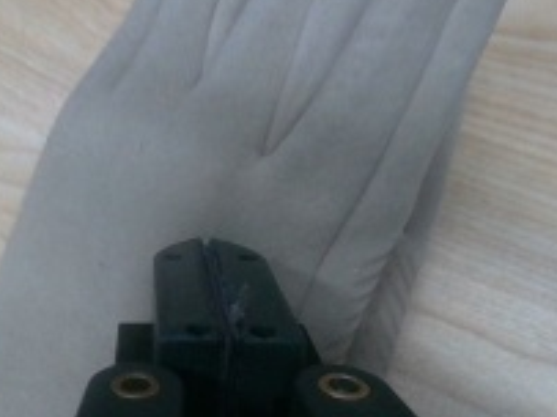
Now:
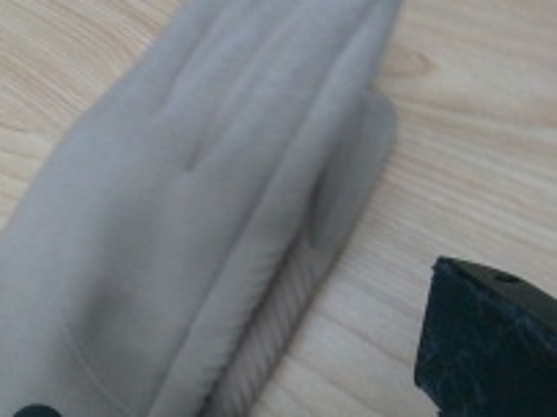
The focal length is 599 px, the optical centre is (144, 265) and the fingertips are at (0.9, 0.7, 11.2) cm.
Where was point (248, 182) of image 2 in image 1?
[354, 169]
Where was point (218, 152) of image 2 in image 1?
[305, 129]
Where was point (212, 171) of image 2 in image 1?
[301, 156]
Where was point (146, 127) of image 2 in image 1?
[189, 100]
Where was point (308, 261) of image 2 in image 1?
[406, 252]
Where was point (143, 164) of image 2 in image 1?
[196, 149]
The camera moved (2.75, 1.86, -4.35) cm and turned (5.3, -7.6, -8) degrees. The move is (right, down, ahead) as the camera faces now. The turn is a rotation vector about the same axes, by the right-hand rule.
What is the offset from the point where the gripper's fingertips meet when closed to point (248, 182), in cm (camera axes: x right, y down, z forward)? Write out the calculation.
Same point in image 1: (354, 169)
Lens distortion: small
Corrected for the turn = (354, 169) rotated by (-5.3, 7.6, 8) degrees = (454, 258)
Parallax in x = 454 - 248 = 206 px
Pixels from centre = 454 - 144 = 310 px
Depth = (focal length * move right - pixels from centre * move ahead) / parallax = (599 * 2.75 - 310 * (-4.35)) / 206 = (1647.25 - (-1348.5)) / 206 = 2995.75 / 206 = 14.5 cm
Right of the camera = (x - centre x) * depth / focal length = (248 - 144) * 14.5 / 599 = 2.5 cm
Down from the camera = (y - centre y) * depth / focal length = (182 - 265) * 14.5 / 599 = -2.0 cm
Offset = (right, down, depth) - fingertips = (2.5, -2.0, 14.5) - (0.9, 0.7, 11.2) = (1.6, -2.7, 3.3) cm
Would closing now pinch that exact spot? no
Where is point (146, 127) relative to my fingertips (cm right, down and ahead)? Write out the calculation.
Same point in image 1: (189, 100)
Lens distortion: small
Corrected for the turn = (189, 100) rotated by (-5.3, 7.6, 8) degrees = (287, 169)
Parallax in x = 287 - 146 = 141 px
Pixels from centre = 287 - 144 = 143 px
Depth = (focal length * move right - pixels from centre * move ahead) / parallax = (599 * 2.75 - 143 * (-4.35)) / 141 = (1647.25 - (-622.05)) / 141 = 2269.3 / 141 = 16.1 cm
Right of the camera = (x - centre x) * depth / focal length = (146 - 144) * 16.1 / 599 = 0.1 cm
Down from the camera = (y - centre y) * depth / focal length = (127 - 265) * 16.1 / 599 = -3.7 cm
Offset = (right, down, depth) - fingertips = (0.1, -3.7, 16.1) - (0.9, 0.7, 11.2) = (-0.8, -4.4, 4.9) cm
Would closing now pinch that exact spot? no
